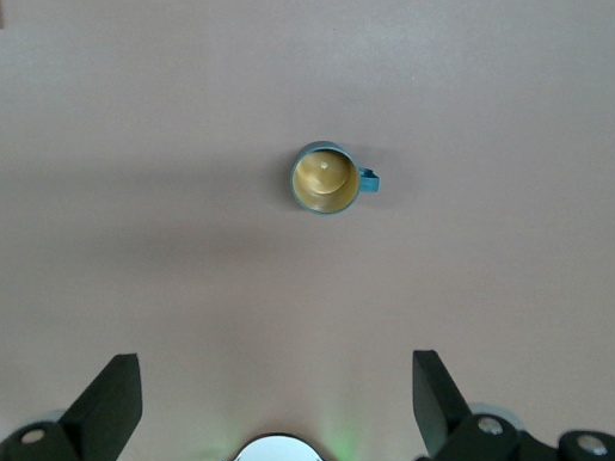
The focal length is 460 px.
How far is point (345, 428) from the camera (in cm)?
71.7
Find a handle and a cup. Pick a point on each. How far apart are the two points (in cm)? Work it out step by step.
Handle: pixel (369, 180), depth ≈ 58.3 cm
Cup: pixel (330, 180), depth ≈ 62.8 cm
Difference across the image ≈ 4.7 cm
Depth difference = 62.8 - 58.3 = 4.5 cm
Distance = √(difference across the image² + depth difference²) = √(4.7² + 4.5²) = 6.5 cm
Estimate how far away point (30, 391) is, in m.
0.71
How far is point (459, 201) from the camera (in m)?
0.64
